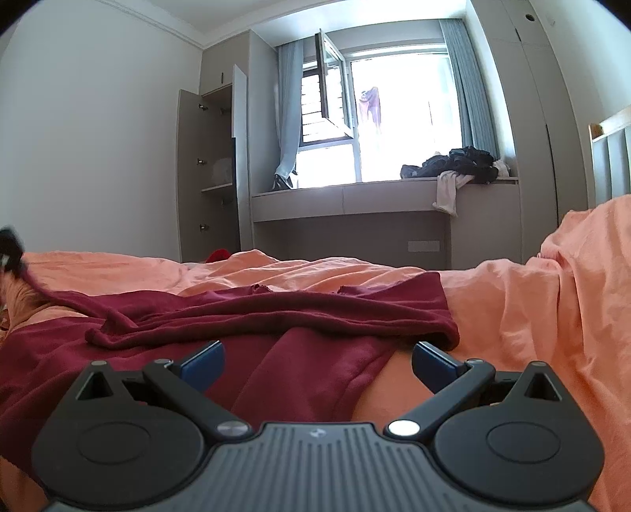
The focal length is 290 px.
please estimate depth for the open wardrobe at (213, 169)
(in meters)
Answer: Close to 2.29 m.
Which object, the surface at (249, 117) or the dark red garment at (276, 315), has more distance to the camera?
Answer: the surface at (249, 117)
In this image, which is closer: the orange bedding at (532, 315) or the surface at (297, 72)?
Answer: The orange bedding at (532, 315) is closer to the camera.
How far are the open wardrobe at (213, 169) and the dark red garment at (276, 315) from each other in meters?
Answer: Straight line: 2.43 m.
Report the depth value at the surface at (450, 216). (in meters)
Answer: I'd say 1.58 m.
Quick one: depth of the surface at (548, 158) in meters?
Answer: About 1.28 m.
